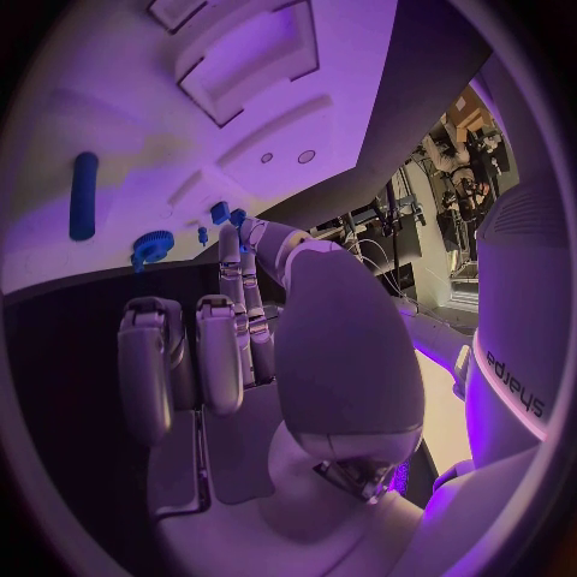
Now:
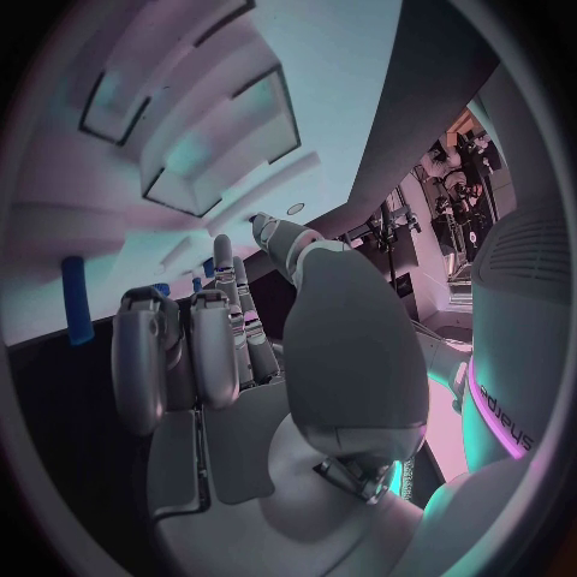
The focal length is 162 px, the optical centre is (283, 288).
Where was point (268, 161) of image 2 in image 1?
[289, 79]
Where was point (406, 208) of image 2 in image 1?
[412, 197]
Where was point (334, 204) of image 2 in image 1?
[343, 167]
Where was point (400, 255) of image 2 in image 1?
[404, 244]
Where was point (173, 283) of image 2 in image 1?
[178, 233]
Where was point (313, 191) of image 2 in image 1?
[324, 140]
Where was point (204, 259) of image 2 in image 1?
[213, 202]
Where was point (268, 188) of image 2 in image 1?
[283, 123]
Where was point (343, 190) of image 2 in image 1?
[352, 150]
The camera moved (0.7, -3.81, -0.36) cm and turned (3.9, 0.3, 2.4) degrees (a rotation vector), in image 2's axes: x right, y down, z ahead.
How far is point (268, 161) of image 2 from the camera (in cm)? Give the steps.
In image 1: (289, 79)
Lens distortion: too large to triangulate
Estimated depth ≈ 7.2 cm
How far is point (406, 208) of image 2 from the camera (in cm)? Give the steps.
In image 1: (412, 197)
Lens distortion: too large to triangulate
Estimated depth ≈ 94.1 cm
